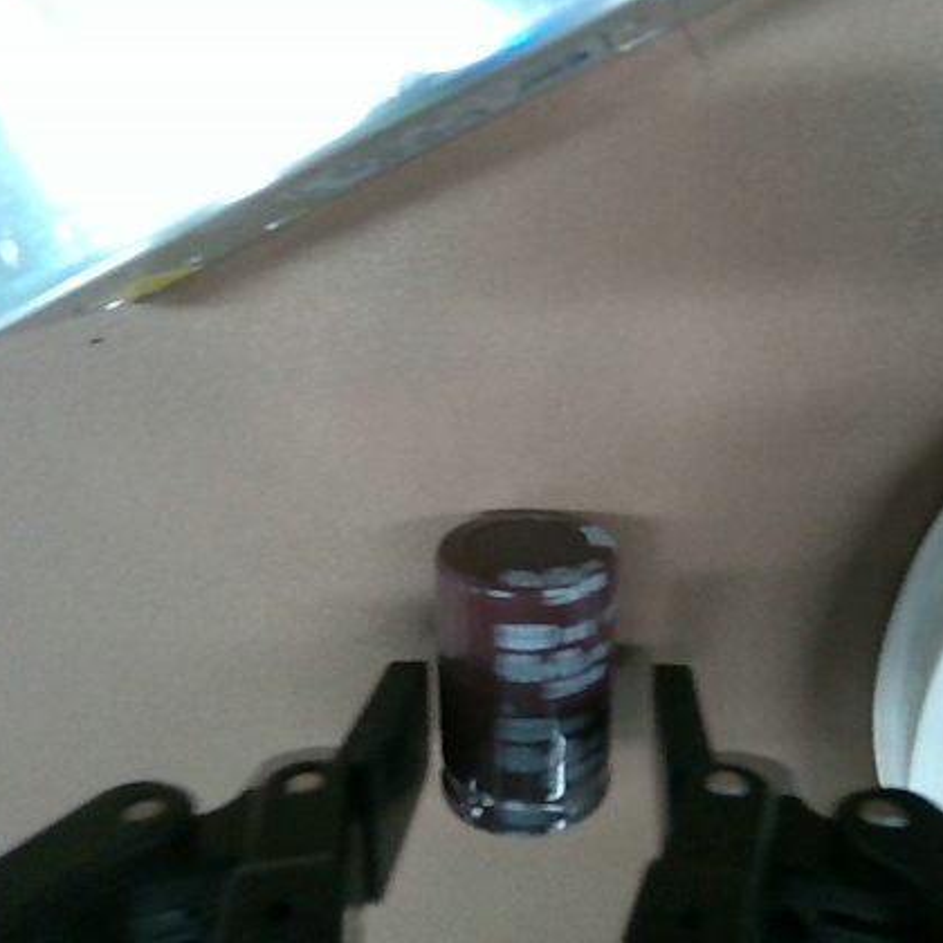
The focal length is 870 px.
1. How long is the dark maroon cylindrical electrolytic capacitor at its longest point? Use a full sentence.
I make the dark maroon cylindrical electrolytic capacitor about 5.2 cm.
2. Judging by the image, how wide do you think the dark maroon cylindrical electrolytic capacitor is? Tell me briefly.
Something like 2.8 cm.
3. From the camera, how far is the silver metal plate? Tell me briefly.
It's about 10.2 cm away.
4. What's the range from the camera to the dark maroon cylindrical electrolytic capacitor? Tell me briefly.
13.5 cm, roughly.
5. Distance, the silver metal plate @ (272, 46) to the dark maroon cylindrical electrolytic capacitor @ (522, 667)? Tell me briefly.
That's roughly 9.3 cm.
